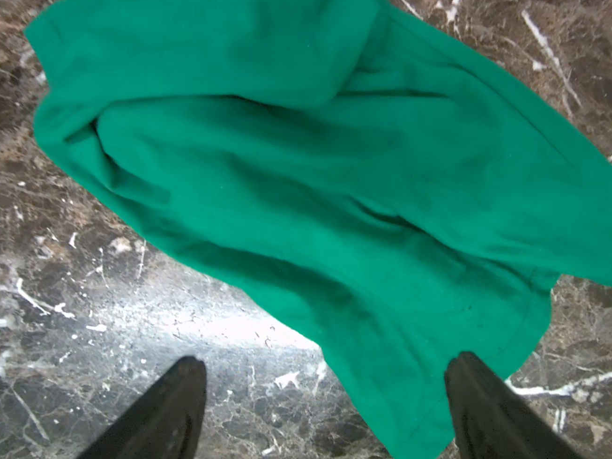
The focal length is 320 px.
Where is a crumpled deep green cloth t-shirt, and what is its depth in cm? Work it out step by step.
Position in the image: (316, 156)
Opposite edges: (217, 278), (436, 29)
Span in the image = √((436 - 217)² + (278 - 29)²) = 332 px
Actual span ≈ 23.3 cm
Depth = focal length × actual span / span in the image = 320 × 23.3 / 332 = 22.5 cm
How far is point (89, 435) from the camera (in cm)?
24.0
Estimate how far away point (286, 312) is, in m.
0.231
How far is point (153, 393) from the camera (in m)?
0.076
